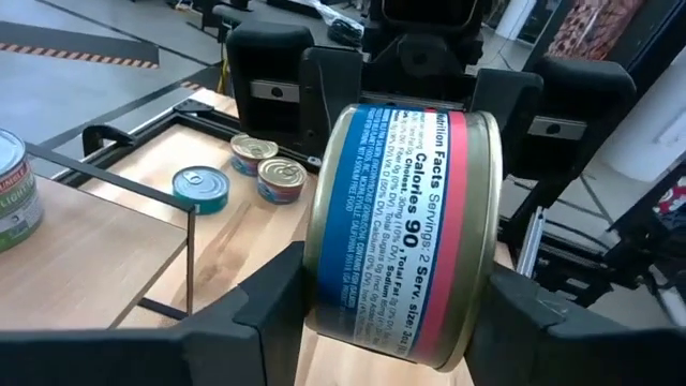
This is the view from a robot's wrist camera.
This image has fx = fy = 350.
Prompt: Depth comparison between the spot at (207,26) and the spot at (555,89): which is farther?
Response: The spot at (207,26) is further away.

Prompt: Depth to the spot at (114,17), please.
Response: The depth is 3105 millimeters.

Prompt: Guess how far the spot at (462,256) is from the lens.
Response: Close to 80 millimeters.

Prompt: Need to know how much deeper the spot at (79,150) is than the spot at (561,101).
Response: Just about 1591 millimeters.

